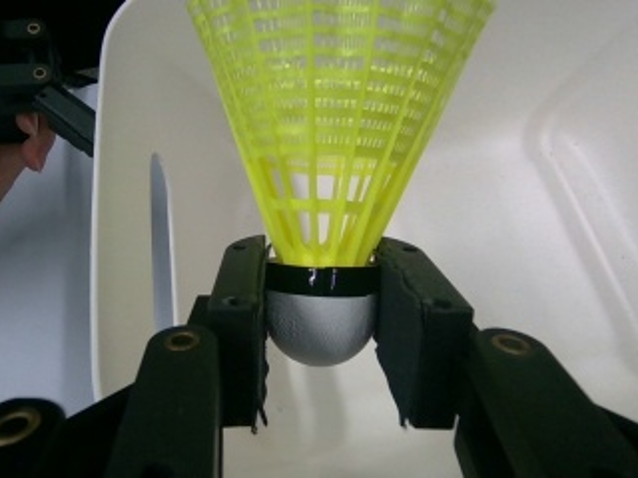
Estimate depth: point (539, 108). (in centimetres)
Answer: About 28.1 cm.
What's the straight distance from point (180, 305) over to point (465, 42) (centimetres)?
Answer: About 14.0 cm.
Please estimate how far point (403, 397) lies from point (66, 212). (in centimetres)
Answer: About 28.4 cm.
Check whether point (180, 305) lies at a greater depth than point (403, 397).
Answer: Yes.
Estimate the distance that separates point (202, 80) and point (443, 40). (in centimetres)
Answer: About 15.1 cm.
